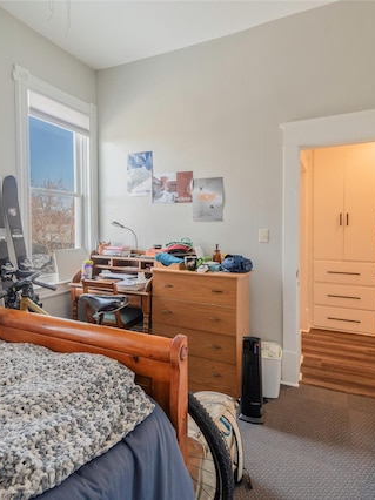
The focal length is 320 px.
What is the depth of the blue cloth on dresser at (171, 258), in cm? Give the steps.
Edge pixels: (156, 254), (182, 263)
Actual span: about 24.6 cm
Apparent span = sqrt((182 - 156)^2 + (263 - 254)^2) = 28 px
Distance from the camera = focal length * actual span / apparent span = 320 * 24.6 / 28 = 281.1 cm
